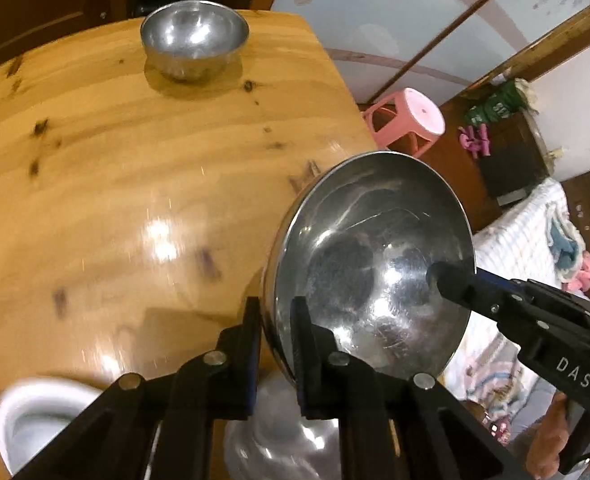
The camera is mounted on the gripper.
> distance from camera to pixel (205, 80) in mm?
255 mm.
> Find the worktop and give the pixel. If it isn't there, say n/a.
(93, 201)
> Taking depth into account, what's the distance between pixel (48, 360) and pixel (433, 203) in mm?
315 mm.
